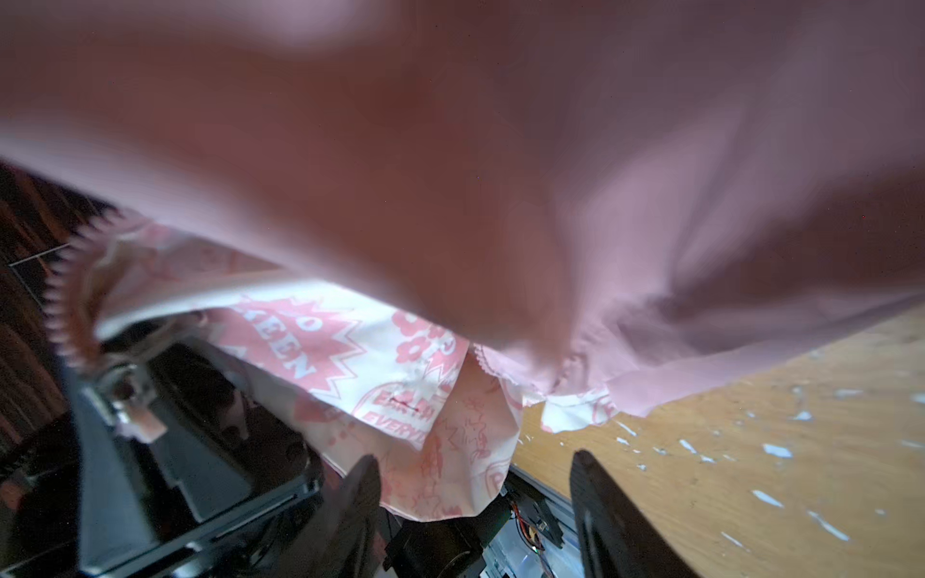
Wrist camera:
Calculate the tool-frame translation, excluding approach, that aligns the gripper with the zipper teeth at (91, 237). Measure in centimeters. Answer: Left 9.9 cm and up 6.0 cm.
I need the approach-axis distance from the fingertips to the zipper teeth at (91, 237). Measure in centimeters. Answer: 2.1 cm.
